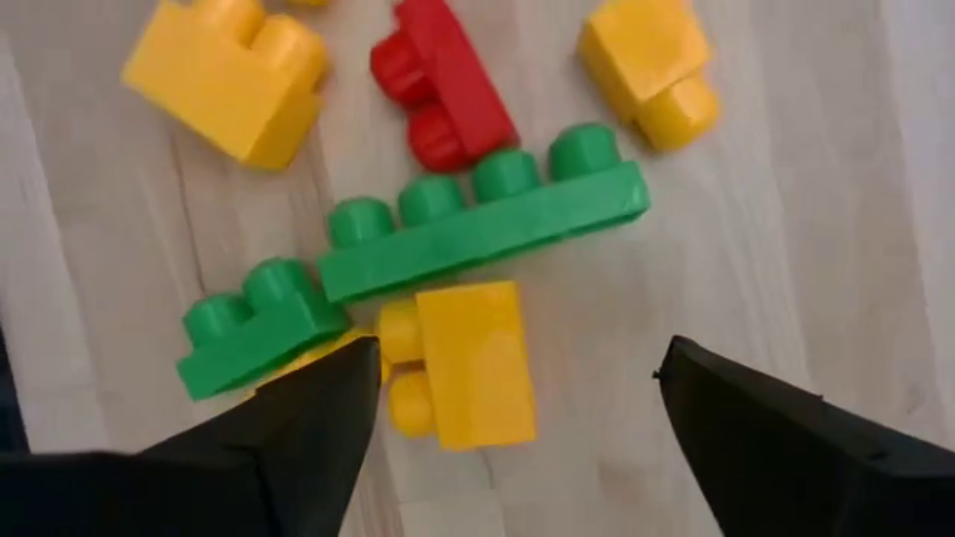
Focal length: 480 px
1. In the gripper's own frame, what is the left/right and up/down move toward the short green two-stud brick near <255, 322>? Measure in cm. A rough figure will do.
left: 10, down: 3
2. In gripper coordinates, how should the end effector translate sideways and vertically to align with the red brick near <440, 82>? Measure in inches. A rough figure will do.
left: 1, up: 2
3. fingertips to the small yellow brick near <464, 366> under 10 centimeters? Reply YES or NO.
YES
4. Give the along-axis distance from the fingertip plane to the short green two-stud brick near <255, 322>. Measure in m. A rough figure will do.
0.07
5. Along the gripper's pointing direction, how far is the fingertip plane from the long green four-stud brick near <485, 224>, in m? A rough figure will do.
0.08
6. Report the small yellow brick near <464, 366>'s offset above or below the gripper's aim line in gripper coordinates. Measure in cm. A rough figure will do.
down: 4
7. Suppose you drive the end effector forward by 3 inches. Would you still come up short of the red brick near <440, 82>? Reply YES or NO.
YES
